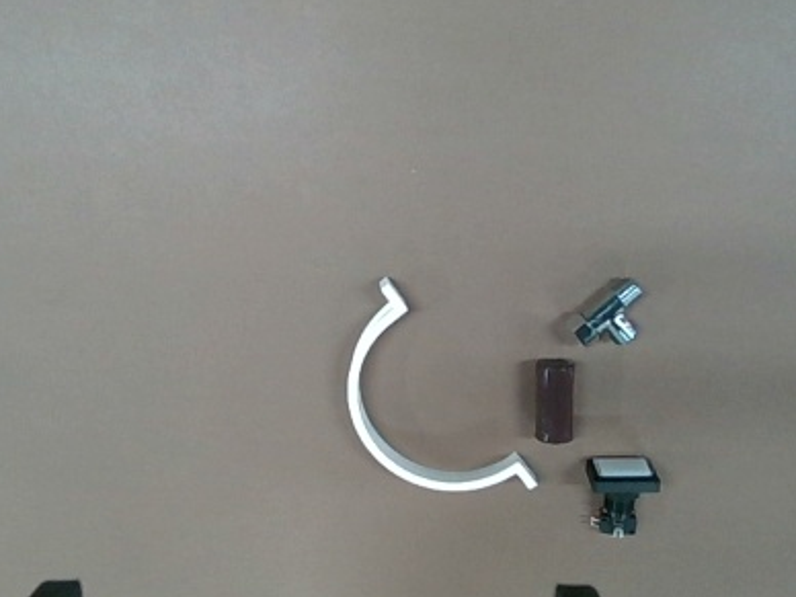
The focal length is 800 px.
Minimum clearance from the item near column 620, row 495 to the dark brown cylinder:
0.029 m
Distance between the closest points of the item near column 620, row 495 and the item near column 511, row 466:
0.039 m
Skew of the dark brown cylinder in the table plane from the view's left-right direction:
88°
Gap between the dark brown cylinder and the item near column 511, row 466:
0.020 m
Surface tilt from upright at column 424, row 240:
90°
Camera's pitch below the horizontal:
79°
